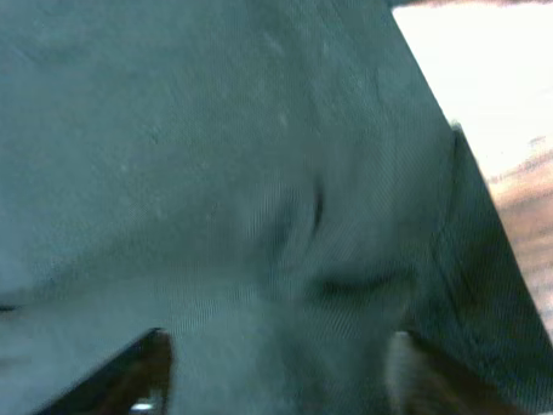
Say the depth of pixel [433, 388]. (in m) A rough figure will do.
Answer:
It's 0.07 metres away.
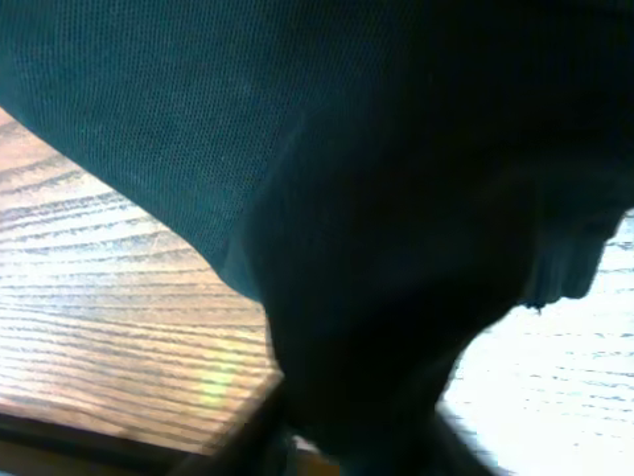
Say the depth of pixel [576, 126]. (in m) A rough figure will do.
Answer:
It's 0.07 metres away.
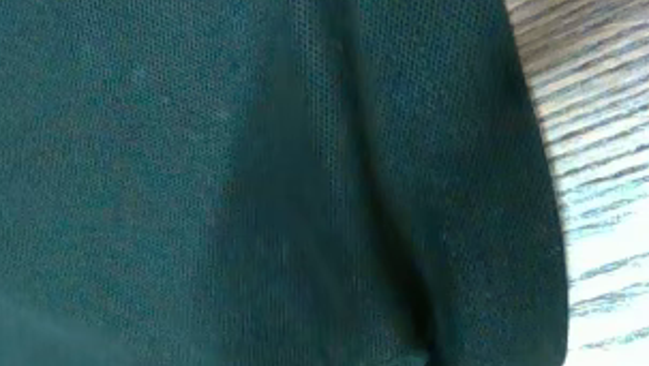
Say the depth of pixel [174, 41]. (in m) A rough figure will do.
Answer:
It's 0.14 metres away.
